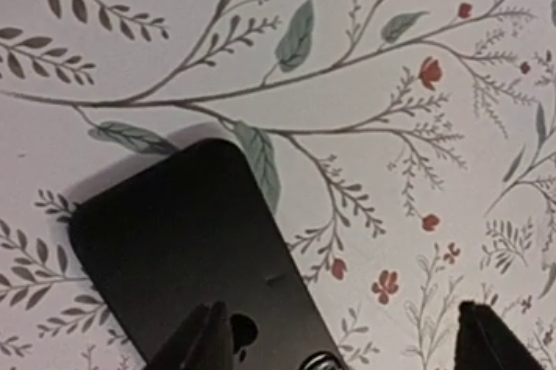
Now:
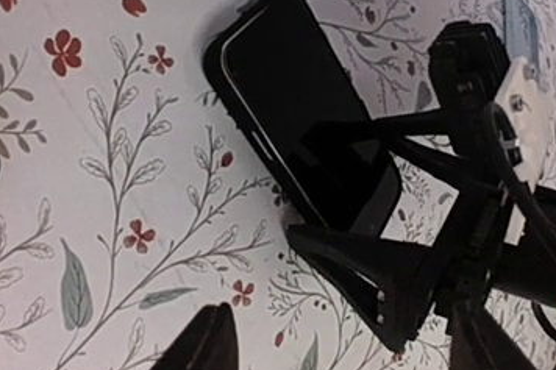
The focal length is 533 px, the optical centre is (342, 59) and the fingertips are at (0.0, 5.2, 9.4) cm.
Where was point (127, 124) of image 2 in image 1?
[431, 311]
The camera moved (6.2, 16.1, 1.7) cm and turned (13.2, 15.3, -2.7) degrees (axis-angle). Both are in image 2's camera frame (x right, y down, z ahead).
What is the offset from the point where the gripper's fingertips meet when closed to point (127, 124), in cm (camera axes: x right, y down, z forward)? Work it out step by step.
In image 1: (431, 311)
Lens distortion: too large to triangulate
Depth ≈ 20.3 cm
Right of the camera ≈ -8.7 cm
Down from the camera ≈ 2.6 cm
From the fingertips = (right, down, depth) − fingertips = (-8.7, 2.6, 20.3) − (0.0, 5.2, 9.4) = (-8.7, -2.6, 10.9) cm
Between the fingers? no
